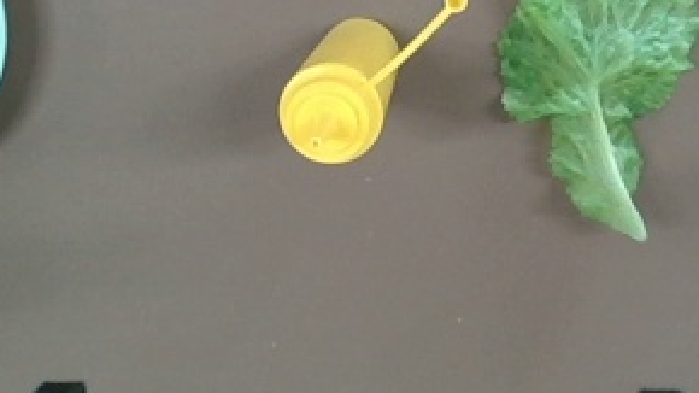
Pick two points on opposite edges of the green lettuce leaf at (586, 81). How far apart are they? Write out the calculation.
True size ≈ 10.1 cm
Opposite edges: (500, 58), (662, 102)
Apparent size = √((662 - 500)² + (102 - 58)²) = 168 px
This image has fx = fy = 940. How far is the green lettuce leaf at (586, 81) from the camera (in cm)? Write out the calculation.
Distance = focal length · true size / apparent size = 940 · 10.1 / 168 = 56.5 cm
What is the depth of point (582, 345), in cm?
60.0
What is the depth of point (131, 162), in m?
0.578
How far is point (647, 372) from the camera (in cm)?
60.3
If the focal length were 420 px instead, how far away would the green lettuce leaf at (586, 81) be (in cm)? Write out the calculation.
Distance = focal length · true size / apparent size = 420 · 10.1 / 168 = 25.2 cm
